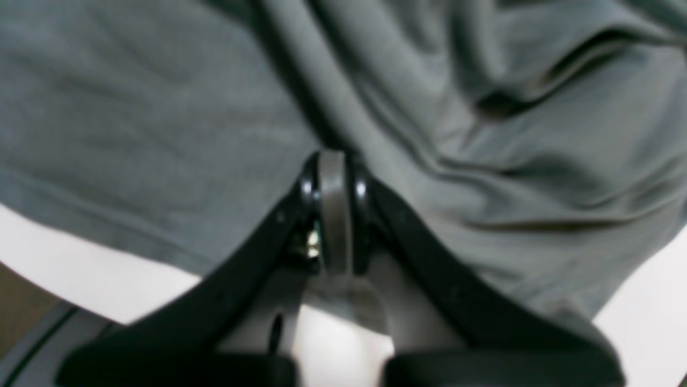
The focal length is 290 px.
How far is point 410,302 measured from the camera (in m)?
0.07

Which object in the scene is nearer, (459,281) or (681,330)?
(459,281)

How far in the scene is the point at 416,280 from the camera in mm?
62

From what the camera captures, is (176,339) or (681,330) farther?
(681,330)

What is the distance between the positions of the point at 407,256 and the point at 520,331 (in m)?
0.03

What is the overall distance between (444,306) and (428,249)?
0.67 inches

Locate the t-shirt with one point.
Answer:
[134,107]

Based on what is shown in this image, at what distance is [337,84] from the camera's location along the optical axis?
0.360 ft

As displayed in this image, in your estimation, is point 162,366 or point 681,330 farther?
point 681,330

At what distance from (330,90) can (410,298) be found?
0.08 metres

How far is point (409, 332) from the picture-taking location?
7.1 centimetres

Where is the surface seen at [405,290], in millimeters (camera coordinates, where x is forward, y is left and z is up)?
(69, -14, -23)

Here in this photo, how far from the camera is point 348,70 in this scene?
10.9 centimetres

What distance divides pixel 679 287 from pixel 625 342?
0.05m

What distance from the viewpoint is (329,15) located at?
0.11 meters

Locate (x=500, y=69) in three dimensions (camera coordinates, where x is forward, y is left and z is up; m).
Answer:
(0.112, -0.060, 0.048)

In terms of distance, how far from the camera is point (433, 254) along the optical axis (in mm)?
68

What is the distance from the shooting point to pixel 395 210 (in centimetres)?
8.2
